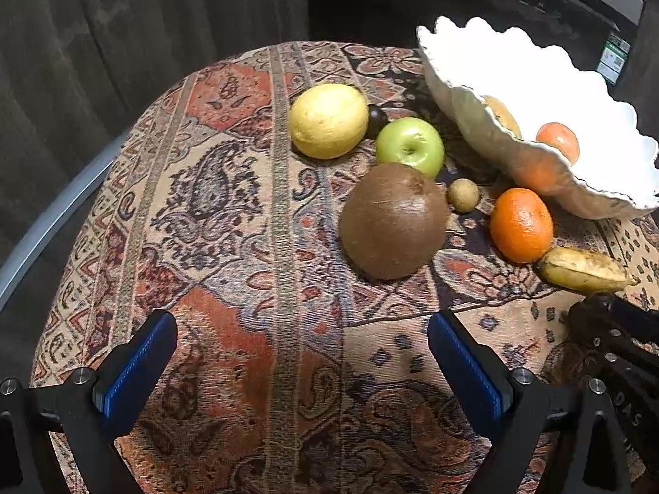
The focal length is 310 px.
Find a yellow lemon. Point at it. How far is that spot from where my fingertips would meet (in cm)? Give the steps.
Where the fingertips would meet: at (301, 304), depth ≈ 13.1 cm
Yellow lemon: at (329, 117), depth ≈ 18.9 cm
Forward = object depth − fingertip depth = 18.9 − 13.1 = 5.8 cm
Right of the fingertips ≈ 1.8 cm
Down from the fingertips ≈ -10.4 cm
Straight-line distance = √(forward² + right² + down²) = √(5.8² + 1.8² + (-10.4)²) = 12.0 cm
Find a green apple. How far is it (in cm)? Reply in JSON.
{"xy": [411, 142], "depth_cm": 17.9}
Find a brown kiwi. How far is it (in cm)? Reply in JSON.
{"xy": [393, 218], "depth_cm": 13.2}
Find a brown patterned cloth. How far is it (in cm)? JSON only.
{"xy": [301, 406], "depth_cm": 13.0}
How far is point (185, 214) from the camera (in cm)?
20.4
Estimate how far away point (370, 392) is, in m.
0.132
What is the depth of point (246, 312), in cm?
16.0
